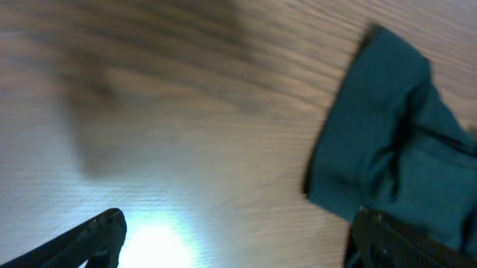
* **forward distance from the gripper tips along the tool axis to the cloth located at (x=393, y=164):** 137 mm
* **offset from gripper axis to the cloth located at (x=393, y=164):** right 157 mm, then down 63 mm
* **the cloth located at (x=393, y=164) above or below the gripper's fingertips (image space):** above
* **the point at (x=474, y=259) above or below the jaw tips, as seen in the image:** below
